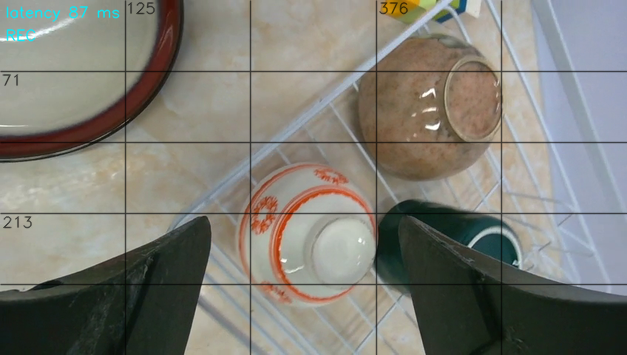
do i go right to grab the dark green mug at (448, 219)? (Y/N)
Y.
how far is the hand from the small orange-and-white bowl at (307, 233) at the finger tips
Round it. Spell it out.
Six centimetres.
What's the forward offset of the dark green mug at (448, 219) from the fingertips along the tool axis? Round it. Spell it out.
Five centimetres.
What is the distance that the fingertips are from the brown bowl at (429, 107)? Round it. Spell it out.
Fourteen centimetres.
